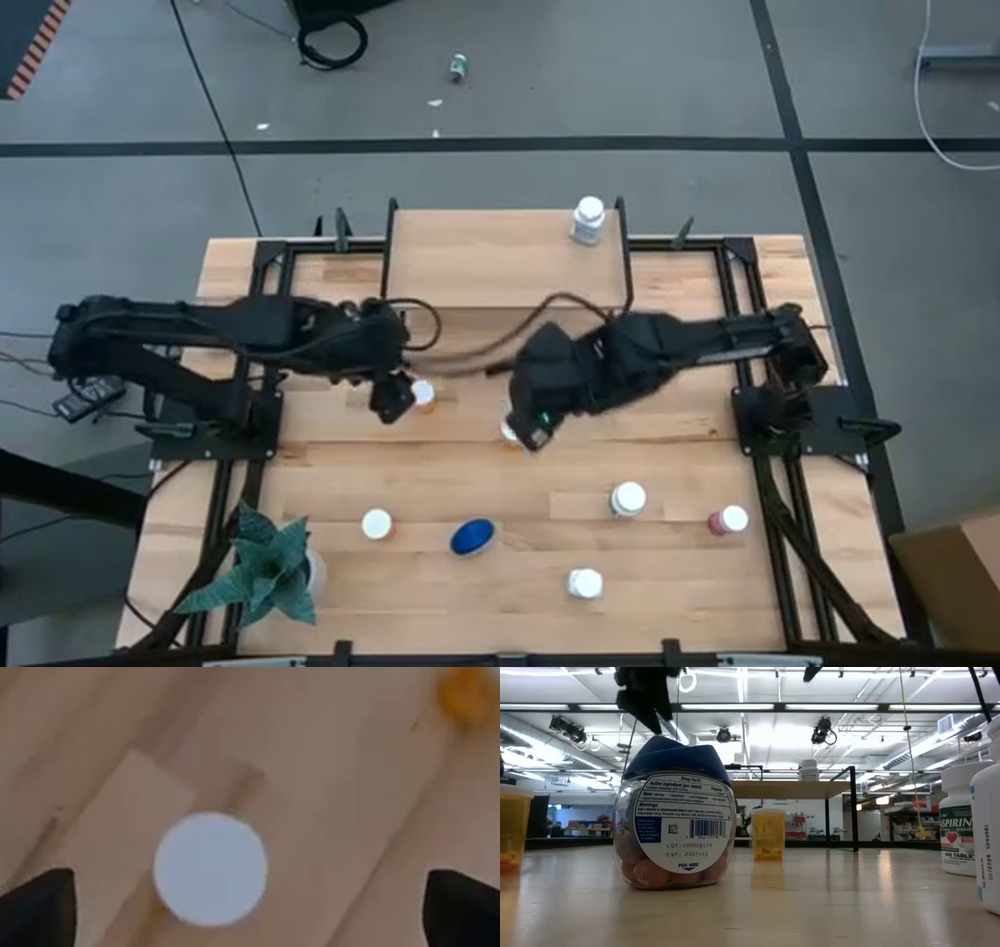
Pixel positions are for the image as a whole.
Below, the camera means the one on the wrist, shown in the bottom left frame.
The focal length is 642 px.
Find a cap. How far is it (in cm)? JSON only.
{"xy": [212, 867], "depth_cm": 25.2}
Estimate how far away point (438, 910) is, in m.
0.10
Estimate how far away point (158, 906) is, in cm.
31.5
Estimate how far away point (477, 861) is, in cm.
32.2
